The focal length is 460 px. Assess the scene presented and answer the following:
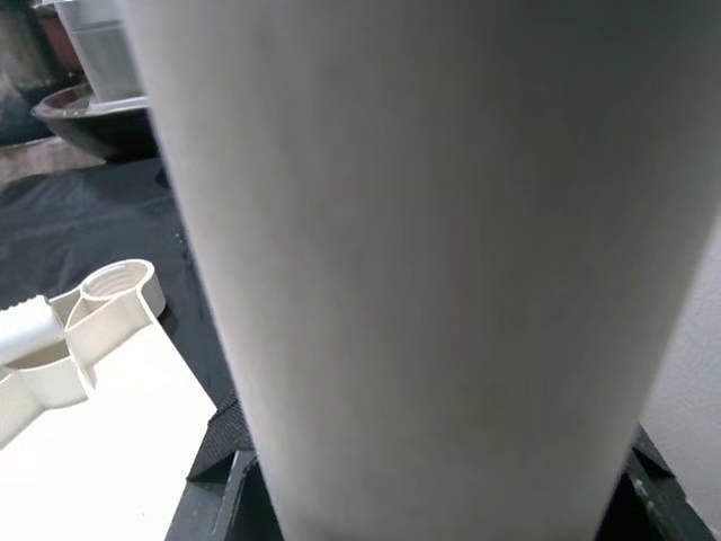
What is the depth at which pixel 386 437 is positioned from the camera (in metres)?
0.057

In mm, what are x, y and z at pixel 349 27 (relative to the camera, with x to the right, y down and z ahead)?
(-1, -20, 39)

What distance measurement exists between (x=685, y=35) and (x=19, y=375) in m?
0.283

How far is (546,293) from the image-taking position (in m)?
0.048

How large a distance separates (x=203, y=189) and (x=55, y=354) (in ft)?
0.827

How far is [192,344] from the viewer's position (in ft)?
0.833

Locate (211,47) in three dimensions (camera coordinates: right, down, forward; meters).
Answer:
(-0.014, -0.020, 0.042)

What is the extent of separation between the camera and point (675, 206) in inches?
1.85

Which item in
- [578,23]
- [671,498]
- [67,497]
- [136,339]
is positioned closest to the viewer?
[578,23]

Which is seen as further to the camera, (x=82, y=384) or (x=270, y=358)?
(x=82, y=384)

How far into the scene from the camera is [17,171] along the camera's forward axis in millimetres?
519

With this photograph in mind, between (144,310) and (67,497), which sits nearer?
(67,497)

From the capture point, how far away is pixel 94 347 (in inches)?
9.95

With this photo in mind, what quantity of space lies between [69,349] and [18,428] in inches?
1.62

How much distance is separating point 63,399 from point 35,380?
0.053ft

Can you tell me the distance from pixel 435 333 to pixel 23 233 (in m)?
0.471

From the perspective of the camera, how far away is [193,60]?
0.140ft

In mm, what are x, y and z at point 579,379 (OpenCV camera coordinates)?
(26, 13, 54)

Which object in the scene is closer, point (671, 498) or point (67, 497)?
point (671, 498)

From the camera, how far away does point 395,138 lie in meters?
0.042

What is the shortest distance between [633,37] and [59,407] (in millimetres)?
278

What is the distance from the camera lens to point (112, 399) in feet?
0.757

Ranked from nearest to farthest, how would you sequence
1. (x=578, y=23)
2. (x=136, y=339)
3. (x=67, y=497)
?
(x=578, y=23) < (x=67, y=497) < (x=136, y=339)
